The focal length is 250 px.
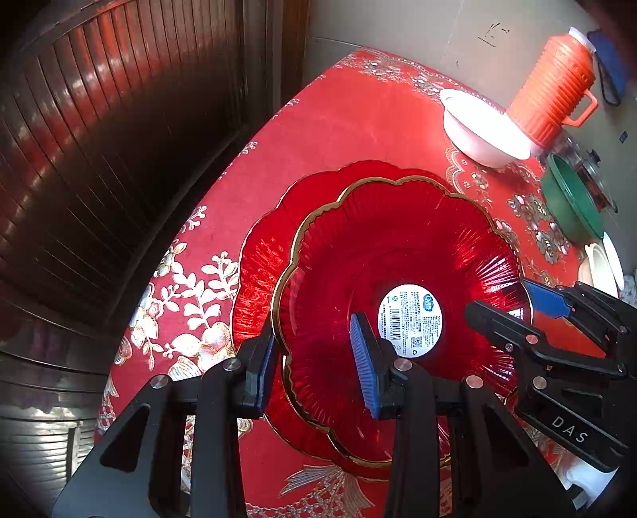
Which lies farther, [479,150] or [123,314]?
[123,314]

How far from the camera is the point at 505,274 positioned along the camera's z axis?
0.129m

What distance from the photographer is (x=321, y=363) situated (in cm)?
11.2

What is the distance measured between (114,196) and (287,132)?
0.934 feet

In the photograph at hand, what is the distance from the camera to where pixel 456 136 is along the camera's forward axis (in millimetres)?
249

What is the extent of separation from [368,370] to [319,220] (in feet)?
0.239

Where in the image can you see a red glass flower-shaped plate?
(382, 247)

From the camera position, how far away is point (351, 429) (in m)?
0.095

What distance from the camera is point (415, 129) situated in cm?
27.3

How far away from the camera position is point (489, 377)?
0.363 ft

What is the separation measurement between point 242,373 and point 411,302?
10.2 centimetres

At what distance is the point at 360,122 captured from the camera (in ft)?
0.858

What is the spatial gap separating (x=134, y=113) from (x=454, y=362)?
46.6 cm

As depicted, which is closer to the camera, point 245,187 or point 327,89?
point 245,187

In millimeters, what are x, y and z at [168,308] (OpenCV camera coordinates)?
(-105, 34, 150)

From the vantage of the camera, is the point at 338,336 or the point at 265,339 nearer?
the point at 265,339

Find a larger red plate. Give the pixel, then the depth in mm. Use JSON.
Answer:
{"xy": [263, 255], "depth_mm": 135}

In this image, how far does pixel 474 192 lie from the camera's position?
23.4 centimetres

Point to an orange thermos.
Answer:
(553,88)

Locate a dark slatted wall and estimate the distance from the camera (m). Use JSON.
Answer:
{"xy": [120, 140], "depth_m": 0.239}

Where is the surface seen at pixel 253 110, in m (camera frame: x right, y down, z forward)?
(-0.164, -0.399, 0.552)
